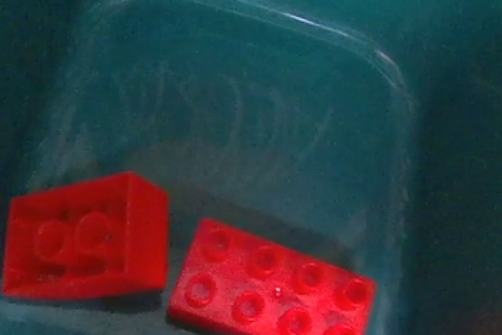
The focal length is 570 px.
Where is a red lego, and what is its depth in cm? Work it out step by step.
Pixel: (83, 241)
Edges: (7, 236), (168, 236)
Span in the image = 168 − 7 = 161 px
Real span ≈ 5.0 cm
Distance = focal length × real span / span in the image = 570 × 5.0 / 161 = 17.7 cm
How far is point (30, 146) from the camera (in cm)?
18.7
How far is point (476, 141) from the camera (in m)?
0.197
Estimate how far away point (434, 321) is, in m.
0.195
